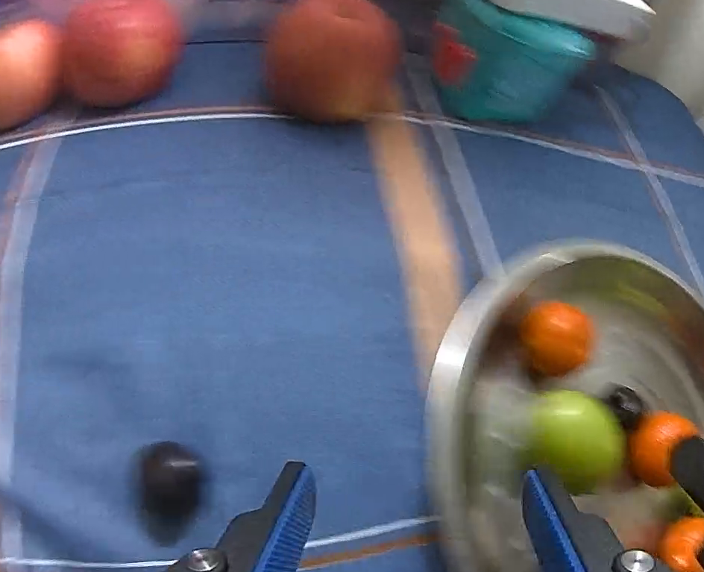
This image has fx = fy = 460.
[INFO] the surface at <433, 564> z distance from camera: 0.154 m
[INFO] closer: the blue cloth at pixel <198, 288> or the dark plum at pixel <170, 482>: the dark plum
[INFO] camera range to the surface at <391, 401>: 0.184 m
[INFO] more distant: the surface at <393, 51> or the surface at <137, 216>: the surface at <393, 51>
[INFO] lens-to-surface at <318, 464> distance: 0.168 m
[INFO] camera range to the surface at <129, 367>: 0.170 m
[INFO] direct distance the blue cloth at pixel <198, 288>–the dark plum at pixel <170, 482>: 0.083 m
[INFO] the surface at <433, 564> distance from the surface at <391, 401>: 0.070 m
